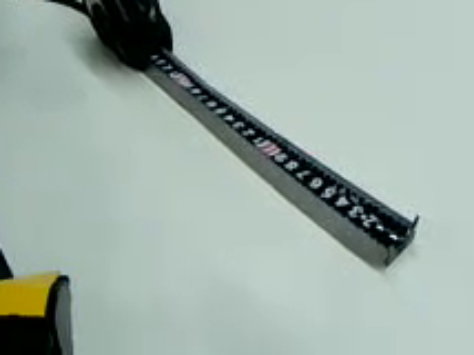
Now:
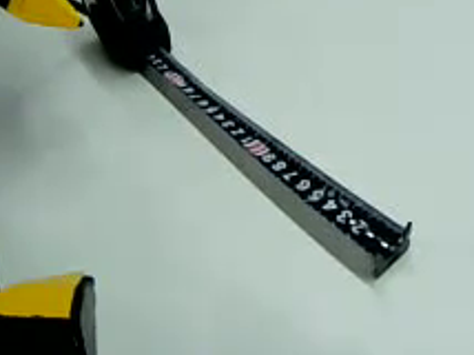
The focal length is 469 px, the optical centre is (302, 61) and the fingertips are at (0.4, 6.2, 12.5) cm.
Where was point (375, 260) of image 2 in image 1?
[387, 251]
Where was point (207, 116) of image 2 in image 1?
[216, 117]
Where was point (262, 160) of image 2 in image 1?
[275, 160]
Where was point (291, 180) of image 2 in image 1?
[304, 179]
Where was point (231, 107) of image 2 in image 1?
[239, 108]
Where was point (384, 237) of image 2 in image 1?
[393, 230]
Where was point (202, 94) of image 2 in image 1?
[209, 95]
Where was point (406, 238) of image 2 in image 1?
[412, 230]
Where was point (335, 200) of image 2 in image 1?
[346, 197]
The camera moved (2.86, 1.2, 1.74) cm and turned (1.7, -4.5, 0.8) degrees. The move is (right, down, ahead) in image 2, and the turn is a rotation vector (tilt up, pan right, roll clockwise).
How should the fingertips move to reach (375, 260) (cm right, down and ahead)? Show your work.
Same point in image 1: (387, 251)
Lens distortion: large, but it has little effect on this depth
With the camera's turn undone = (387, 251) rotated by (-1.7, 4.5, -0.8) degrees = (430, 269)
Disparity in x = 430 − 375 = 55 px
Pixels from centre = 430 − 302 = 128 px
Depth = (focal length × move right − pixels from centre × move ahead) / disparity = (469 × 2.86 − 128 × 1.74) / 55 = (1341.34 − 222.72) / 55 = 1118.62 / 55 = 20.3 cm
Right of the camera ≈ 3.4 cm
Down from the camera ≈ 9.3 cm
Offset = (right, down, depth) − fingertips = (3.4, 9.3, 20.3) − (0.4, 6.2, 12.5) = (3.0, 3.1, 7.8) cm
Between the fingers? no
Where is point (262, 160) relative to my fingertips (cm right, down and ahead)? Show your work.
Same point in image 1: (275, 160)
Lens distortion: small
With the camera's turn undone = (275, 160) rotated by (-1.7, 4.5, -0.8) degrees = (313, 175)
Disparity in x = 313 − 262 = 51 px
Pixels from centre = 313 − 302 = 11 px
Depth = (focal length × move right − pixels from centre × move ahead) / disparity = (469 × 2.86 − 11 × 1.74) / 51 = (1341.34 − 19.14) / 51 = 1322.2 / 51 = 25.9 cm
Right of the camera = (x − centre x) × depth / focal length = (262 − 302) × 25.9 / 469 = -2.2 cm
Down from the camera = (y − centre y) × depth / focal length = (160 − 61) × 25.9 / 469 = 5.5 cm
Offset = (right, down, depth) − fingertips = (-2.2, 5.5, 25.9) − (0.4, 6.2, 12.5) = (-2.6, -0.7, 13.4) cm
Between the fingers? no
